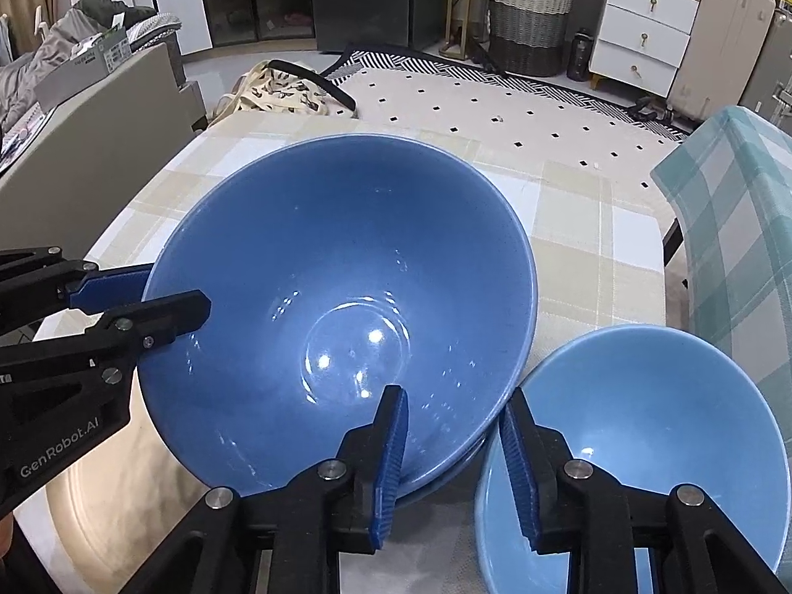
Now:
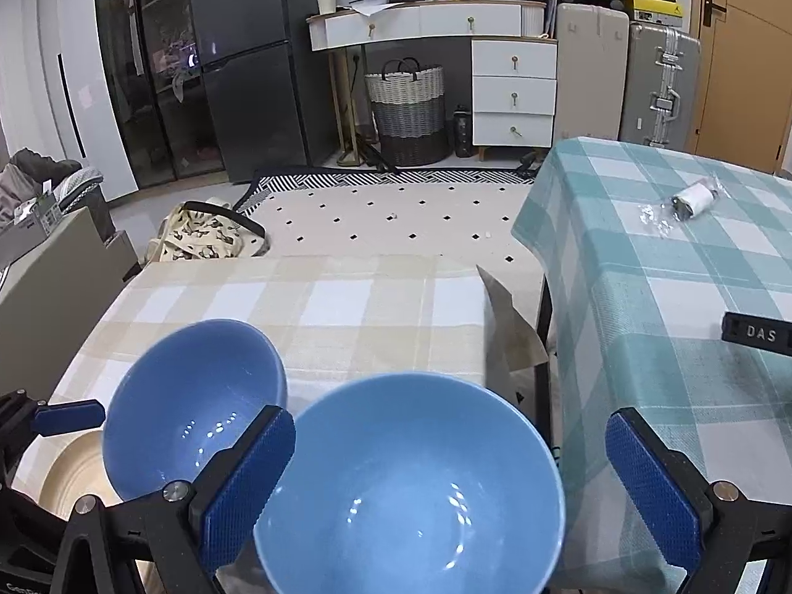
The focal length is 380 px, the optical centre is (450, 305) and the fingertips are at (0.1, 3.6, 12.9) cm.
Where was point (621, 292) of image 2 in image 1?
out of view
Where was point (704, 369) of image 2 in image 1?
out of view
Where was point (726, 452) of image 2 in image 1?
out of view
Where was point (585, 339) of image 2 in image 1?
[757, 325]
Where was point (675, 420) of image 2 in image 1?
out of view
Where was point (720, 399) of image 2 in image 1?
out of view
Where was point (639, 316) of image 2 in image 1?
out of view
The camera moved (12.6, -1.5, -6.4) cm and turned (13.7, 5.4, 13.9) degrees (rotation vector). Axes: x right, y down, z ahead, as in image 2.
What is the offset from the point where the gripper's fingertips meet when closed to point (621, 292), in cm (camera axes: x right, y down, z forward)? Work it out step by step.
In image 1: out of view, so can't triangulate
Estimated depth ≈ 28.6 cm
Right of the camera ≈ 13.8 cm
Down from the camera ≈ -1.1 cm
From the fingertips = (right, down, depth) − fingertips = (13.8, -1.1, 28.6) − (0.1, 3.6, 12.9) = (13.7, -4.7, 15.7) cm
If I closed now, would that point be between the fingertips? no
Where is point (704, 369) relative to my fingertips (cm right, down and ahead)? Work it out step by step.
In image 1: out of view, so can't triangulate
Estimated depth ≈ 22.4 cm
Right of the camera ≈ 18.1 cm
Down from the camera ≈ 4.6 cm
From the fingertips = (right, down, depth) − fingertips = (18.1, 4.6, 22.4) − (0.1, 3.6, 12.9) = (18.0, 1.0, 9.5) cm
If I closed now, would that point be between the fingertips? no
